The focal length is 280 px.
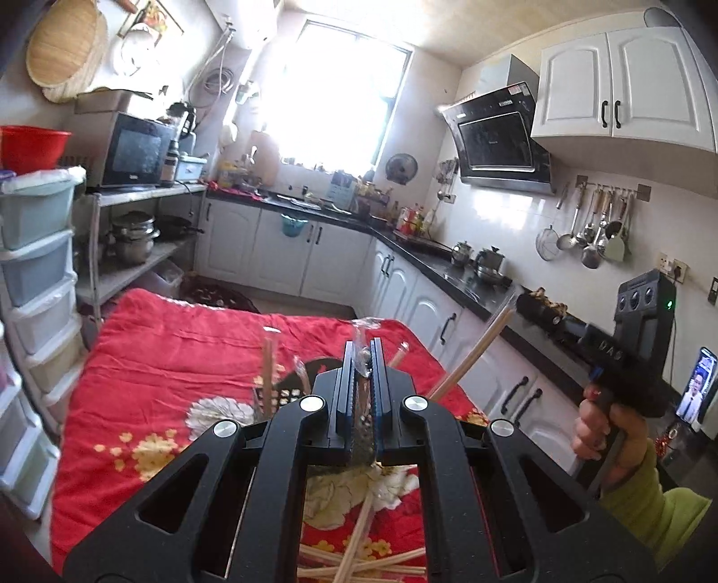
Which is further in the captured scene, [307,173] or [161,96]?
[307,173]

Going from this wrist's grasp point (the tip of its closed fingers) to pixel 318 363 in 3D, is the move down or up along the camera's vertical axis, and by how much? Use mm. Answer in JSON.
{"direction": "down", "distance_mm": 60}

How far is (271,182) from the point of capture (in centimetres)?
219.1

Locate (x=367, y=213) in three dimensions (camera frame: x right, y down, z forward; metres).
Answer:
(0.082, -0.630, 2.339)

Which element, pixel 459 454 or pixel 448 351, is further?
pixel 448 351

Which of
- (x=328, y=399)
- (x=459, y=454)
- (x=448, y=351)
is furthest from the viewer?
(x=448, y=351)

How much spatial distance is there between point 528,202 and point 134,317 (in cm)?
175.2

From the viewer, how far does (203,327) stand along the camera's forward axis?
1.792 ft

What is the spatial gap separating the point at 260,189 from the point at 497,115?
72.57 inches

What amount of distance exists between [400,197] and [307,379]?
2.437m

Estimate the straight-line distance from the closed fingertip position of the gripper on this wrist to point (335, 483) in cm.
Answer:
28.5

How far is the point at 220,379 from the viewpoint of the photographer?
424 millimetres

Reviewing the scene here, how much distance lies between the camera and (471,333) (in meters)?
0.845

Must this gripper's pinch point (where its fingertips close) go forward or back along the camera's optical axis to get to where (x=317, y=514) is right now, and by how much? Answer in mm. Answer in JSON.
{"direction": "forward", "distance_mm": 123}

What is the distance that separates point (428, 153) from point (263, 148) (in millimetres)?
1524

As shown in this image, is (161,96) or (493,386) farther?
(161,96)

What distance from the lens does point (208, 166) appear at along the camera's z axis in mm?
1783

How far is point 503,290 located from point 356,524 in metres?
1.171

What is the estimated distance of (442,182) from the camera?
226.2cm

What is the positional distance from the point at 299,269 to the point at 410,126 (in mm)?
1708

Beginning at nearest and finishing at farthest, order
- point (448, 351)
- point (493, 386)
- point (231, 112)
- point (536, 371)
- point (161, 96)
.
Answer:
1. point (536, 371)
2. point (493, 386)
3. point (448, 351)
4. point (161, 96)
5. point (231, 112)

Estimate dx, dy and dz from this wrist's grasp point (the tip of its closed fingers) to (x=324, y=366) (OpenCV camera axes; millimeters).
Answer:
(-42, 66, 204)

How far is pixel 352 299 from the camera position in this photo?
2182 millimetres

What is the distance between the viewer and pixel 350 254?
2.029 metres

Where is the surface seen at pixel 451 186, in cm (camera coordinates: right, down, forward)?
(77.9, -82.9, 211.7)

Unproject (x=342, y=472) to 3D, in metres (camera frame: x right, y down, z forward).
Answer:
(-0.022, 0.260, 0.321)

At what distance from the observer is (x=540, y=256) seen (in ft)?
3.845
